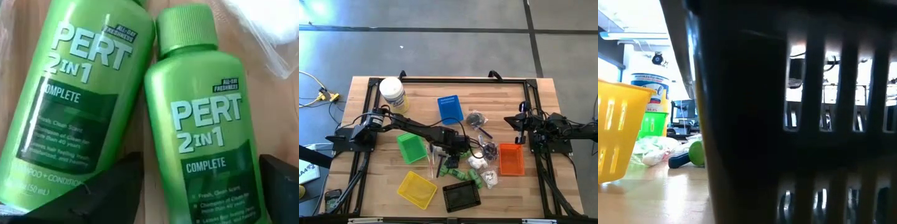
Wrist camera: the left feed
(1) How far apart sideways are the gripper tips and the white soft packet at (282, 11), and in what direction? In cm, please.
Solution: 2.9 right
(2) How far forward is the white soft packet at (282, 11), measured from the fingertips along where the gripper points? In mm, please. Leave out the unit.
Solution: 6
